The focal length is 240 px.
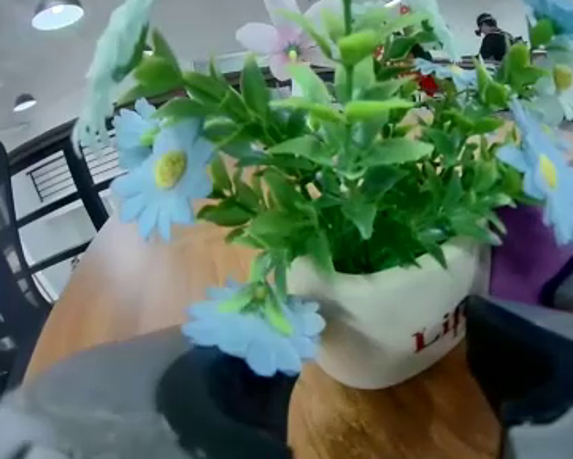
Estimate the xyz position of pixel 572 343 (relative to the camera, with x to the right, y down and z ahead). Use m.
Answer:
(0.070, 0.038, 0.033)

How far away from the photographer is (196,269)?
264 mm

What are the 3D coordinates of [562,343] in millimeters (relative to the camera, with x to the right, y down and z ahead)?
(68, 38, 36)

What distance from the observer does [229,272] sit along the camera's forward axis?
0.245 metres

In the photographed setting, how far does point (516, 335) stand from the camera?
49 mm

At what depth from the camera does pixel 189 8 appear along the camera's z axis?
12.964 feet

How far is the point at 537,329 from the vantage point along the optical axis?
4.4cm

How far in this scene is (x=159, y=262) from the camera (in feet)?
0.957

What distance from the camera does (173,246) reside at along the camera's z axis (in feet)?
1.037

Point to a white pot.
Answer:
(388, 315)

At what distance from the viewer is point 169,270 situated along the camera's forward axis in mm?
274

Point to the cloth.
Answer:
(530, 259)
